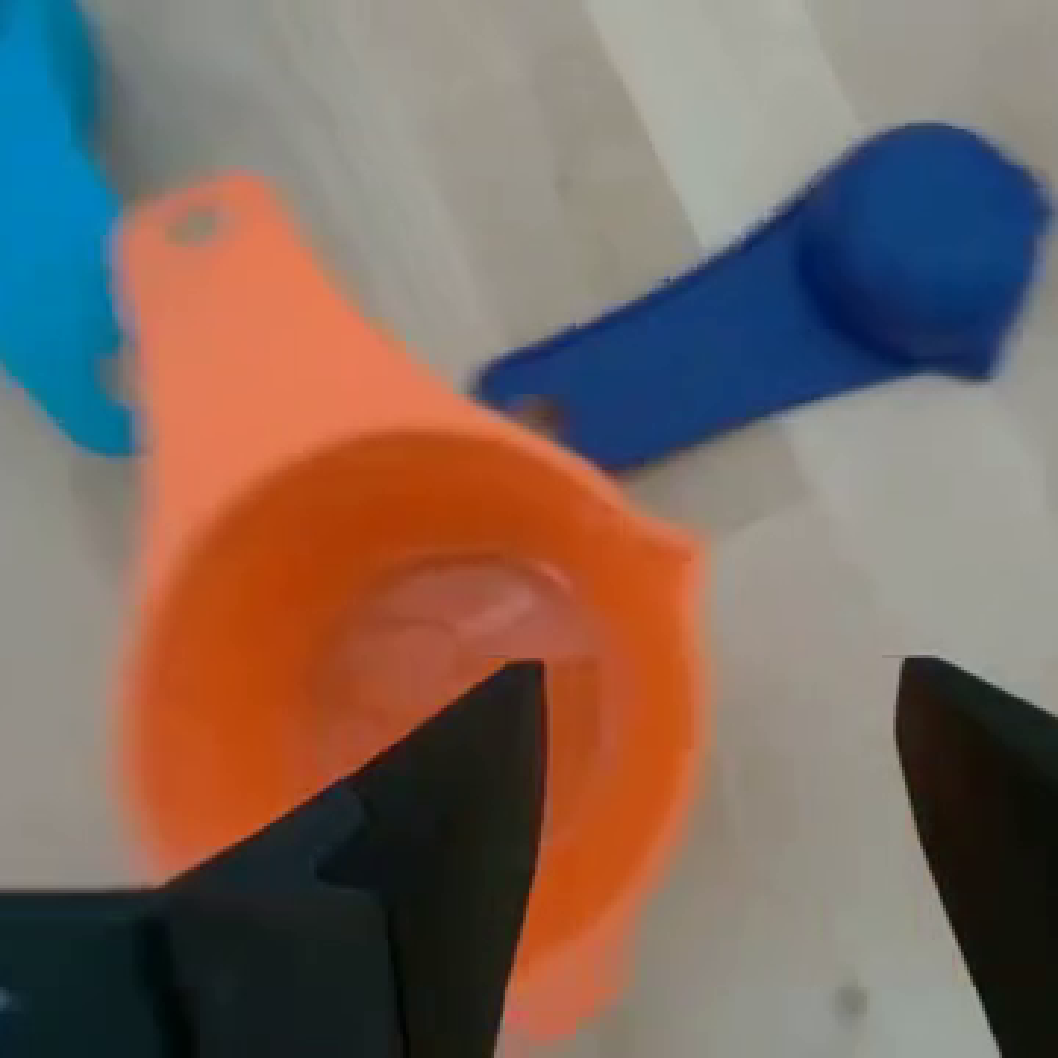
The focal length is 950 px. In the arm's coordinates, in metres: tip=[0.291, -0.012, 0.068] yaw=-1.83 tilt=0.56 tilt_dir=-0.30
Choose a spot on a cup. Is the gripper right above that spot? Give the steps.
Cup: at (389, 677)
Spot straight below the gripper: (673, 710)
Gap right in the image ≈ -0.052 m
Gap up in the image ≈ 0.006 m
Image right, in the arm's axes = (cos(yaw), sin(yaw)) = (cos(-1.83), sin(-1.83)) = (-0.256, -0.967)
Image up, in the arm's axes = (-sin(yaw), cos(yaw)) = (0.967, -0.256)
Move = gap right × image right + gap up × image up = -0.052 × (-0.256, -0.967) + 0.006 × (0.967, -0.256) = (0.019, 0.049) m
Goal = tip + move = (0.291, -0.012) + (0.019, 0.049) = (0.310, 0.037) m
Distance to move = √(0.019² + 0.049²) = 0.053 m
Lined up (within 0.02 m)? 0.053 ≥ 0.02, so no
